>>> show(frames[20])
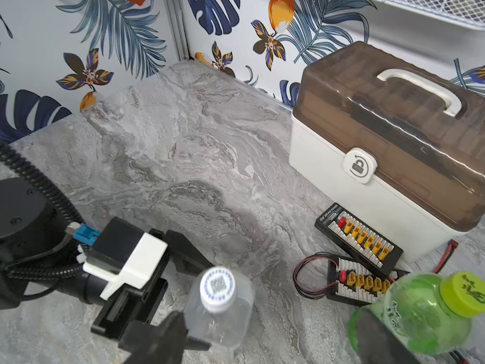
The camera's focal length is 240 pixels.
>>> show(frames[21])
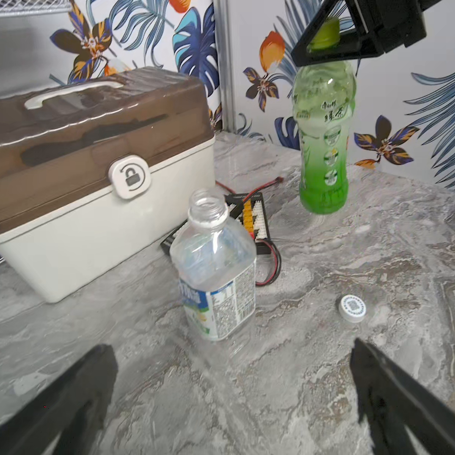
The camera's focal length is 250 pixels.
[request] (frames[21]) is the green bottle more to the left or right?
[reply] Right
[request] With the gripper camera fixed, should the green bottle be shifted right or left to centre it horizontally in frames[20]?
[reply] Left
